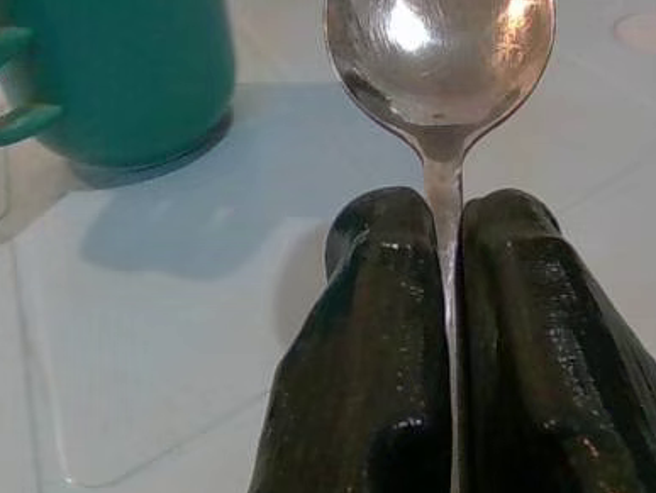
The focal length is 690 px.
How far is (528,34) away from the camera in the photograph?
0.117 metres

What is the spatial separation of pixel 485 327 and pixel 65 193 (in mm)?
188

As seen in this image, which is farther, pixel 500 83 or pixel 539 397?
pixel 500 83

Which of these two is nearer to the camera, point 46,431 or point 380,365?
point 380,365

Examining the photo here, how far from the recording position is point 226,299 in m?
0.186

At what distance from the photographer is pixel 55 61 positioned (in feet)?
0.627

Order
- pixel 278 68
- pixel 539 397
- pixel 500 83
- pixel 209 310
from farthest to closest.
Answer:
pixel 278 68, pixel 209 310, pixel 500 83, pixel 539 397

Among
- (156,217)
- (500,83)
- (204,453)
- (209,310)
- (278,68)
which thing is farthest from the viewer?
(278,68)

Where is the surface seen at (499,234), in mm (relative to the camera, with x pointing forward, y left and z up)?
(80, -20, 2)

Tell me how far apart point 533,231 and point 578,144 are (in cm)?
16.0

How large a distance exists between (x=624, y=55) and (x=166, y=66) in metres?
0.183

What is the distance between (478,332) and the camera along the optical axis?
0.072 metres

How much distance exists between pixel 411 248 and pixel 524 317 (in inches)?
0.66

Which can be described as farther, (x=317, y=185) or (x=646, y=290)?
(x=317, y=185)

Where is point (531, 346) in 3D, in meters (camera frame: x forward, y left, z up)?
(0.064, -0.019, -0.009)

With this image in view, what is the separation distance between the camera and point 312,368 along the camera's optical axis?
0.217 ft

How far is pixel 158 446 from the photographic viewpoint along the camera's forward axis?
0.156 meters

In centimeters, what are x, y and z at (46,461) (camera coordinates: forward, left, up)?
(15.6, 6.0, -4.5)

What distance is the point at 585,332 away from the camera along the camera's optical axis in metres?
0.064

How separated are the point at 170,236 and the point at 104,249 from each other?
0.019 meters

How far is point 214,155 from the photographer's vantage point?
0.238m

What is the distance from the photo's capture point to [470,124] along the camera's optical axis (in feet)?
0.384

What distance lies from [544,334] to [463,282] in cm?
2.0
